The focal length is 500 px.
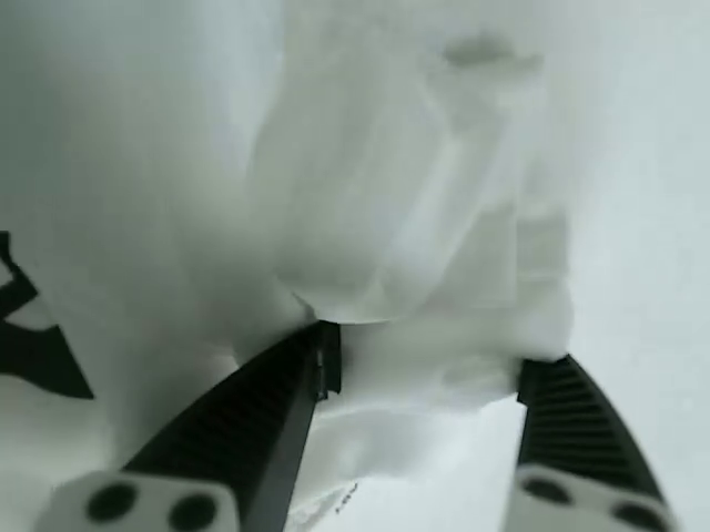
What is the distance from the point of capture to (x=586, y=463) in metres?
0.096

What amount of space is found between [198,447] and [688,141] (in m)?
0.114

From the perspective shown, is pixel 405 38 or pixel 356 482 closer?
pixel 405 38

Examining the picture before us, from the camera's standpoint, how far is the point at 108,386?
16.2cm

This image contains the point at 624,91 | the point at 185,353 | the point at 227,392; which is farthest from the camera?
the point at 185,353

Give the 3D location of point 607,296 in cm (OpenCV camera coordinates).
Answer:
(6.1, 0.9, 11.9)

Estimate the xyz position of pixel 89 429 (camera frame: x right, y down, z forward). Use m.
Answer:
(-0.085, 0.056, 0.166)

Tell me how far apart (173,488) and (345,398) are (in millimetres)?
76

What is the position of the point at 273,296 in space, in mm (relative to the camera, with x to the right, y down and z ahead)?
(-23, 11, 152)

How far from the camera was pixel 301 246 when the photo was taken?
0.142 m

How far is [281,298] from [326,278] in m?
0.017

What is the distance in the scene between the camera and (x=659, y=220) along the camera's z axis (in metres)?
0.107

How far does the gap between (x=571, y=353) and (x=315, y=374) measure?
0.068 meters

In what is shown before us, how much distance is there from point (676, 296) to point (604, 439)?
39 millimetres

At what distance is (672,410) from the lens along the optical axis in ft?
0.453

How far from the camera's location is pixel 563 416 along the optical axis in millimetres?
110

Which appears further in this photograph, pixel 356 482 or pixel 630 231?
pixel 356 482

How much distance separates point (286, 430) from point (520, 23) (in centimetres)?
9.4

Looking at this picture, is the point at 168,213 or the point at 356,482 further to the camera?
the point at 356,482

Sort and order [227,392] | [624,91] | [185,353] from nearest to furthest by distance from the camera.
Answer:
[624,91] < [227,392] < [185,353]

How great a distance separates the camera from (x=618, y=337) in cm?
12.6

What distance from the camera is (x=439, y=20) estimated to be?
0.093 metres

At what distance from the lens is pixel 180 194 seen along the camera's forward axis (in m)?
0.137
